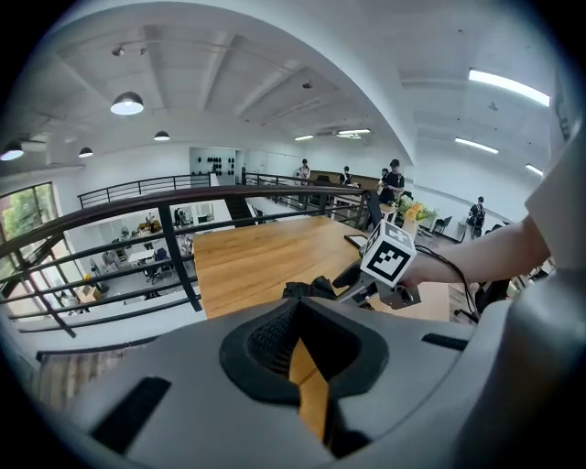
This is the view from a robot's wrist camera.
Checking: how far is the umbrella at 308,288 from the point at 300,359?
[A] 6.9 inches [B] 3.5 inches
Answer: [A]
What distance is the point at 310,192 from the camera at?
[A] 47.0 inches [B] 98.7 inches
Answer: [A]
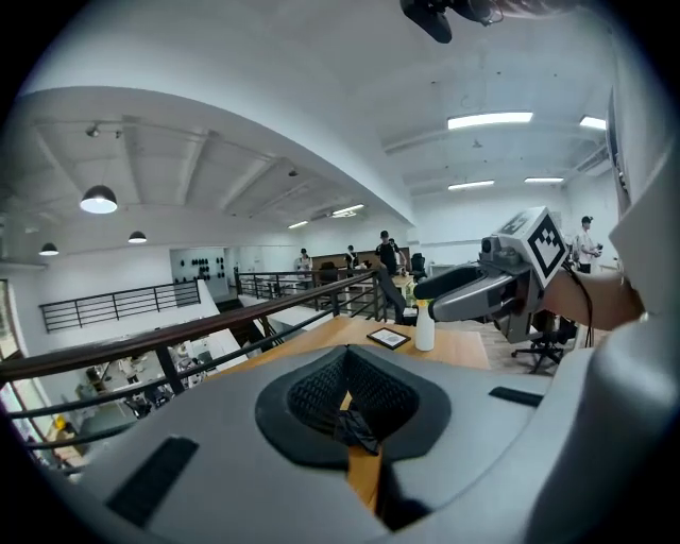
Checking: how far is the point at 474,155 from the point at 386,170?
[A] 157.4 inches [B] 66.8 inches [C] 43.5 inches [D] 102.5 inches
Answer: [D]
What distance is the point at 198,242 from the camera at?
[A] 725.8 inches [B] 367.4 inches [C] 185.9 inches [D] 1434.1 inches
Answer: [C]
